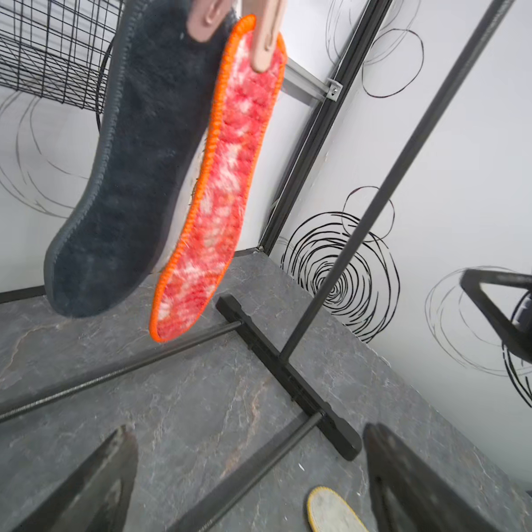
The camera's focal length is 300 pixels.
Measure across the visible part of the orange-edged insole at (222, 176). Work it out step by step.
Real size: about 20.2 cm
Endpoints: (176, 337), (253, 70)
Size in the image = sqrt((253 - 176)^2 + (337 - 70)^2) = 278 px
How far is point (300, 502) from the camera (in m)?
0.352
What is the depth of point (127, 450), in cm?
8.6
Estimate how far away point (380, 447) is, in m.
0.083
